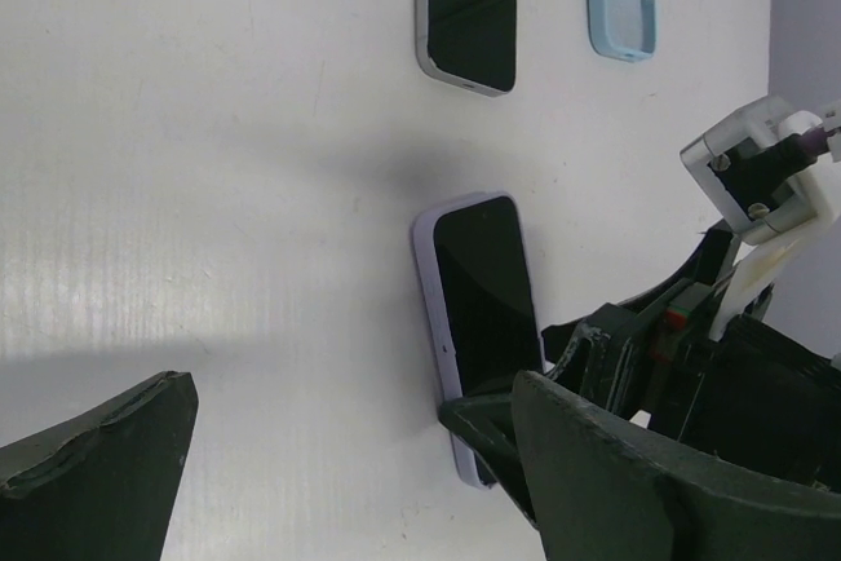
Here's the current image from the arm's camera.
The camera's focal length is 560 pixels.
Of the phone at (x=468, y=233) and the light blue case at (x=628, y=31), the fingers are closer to the phone.
